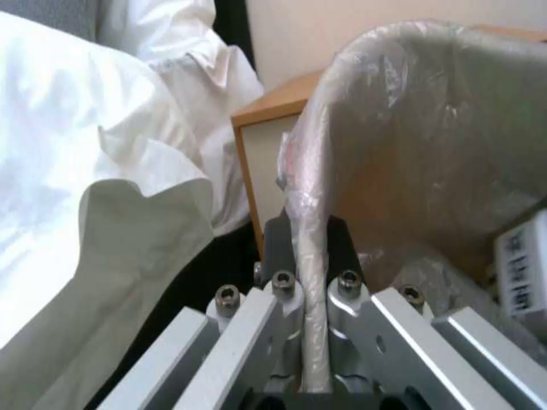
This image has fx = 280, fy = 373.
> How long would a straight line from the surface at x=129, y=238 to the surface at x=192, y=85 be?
Approx. 28.1 centimetres.
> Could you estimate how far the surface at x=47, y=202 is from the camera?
Approx. 17.5 centimetres.
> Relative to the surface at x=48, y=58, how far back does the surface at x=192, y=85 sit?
Approx. 28.2 centimetres.
